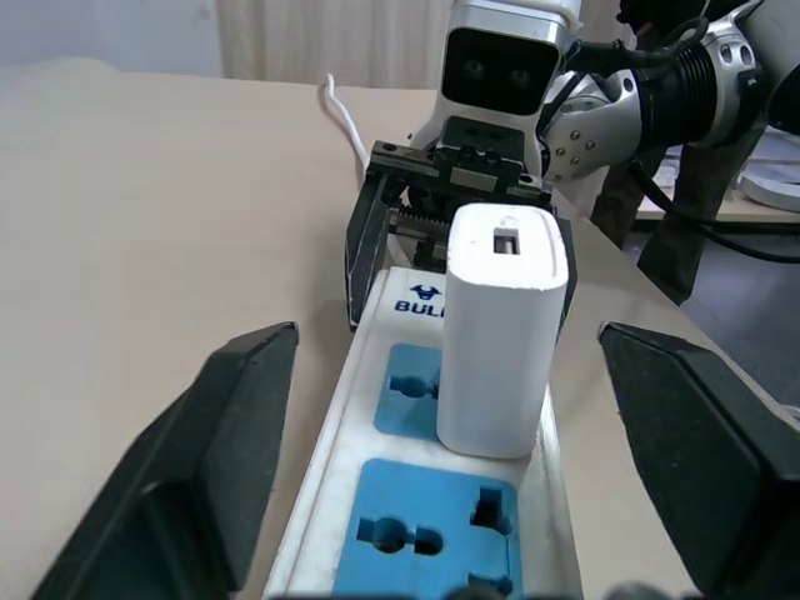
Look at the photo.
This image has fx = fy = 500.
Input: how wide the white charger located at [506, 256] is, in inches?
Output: 0.9
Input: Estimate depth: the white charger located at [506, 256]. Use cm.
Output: 9.8
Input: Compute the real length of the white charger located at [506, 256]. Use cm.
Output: 5.6
